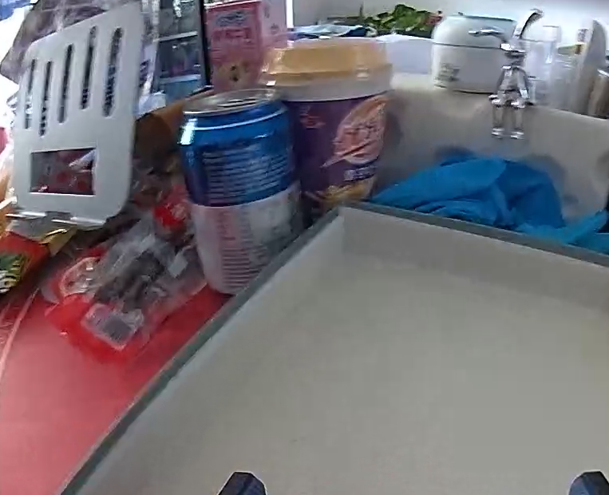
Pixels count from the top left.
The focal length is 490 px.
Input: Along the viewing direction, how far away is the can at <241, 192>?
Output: 257 millimetres
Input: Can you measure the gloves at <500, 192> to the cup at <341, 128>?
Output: 104 millimetres
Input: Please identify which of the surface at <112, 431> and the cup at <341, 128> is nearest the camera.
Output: the surface at <112, 431>
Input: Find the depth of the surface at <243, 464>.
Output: 182 millimetres
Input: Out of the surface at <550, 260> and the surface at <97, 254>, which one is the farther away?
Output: the surface at <97, 254>
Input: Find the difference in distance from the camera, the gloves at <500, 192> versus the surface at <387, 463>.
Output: 109 millimetres
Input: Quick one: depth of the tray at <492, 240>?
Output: 261 millimetres
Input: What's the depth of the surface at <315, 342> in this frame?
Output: 241 millimetres
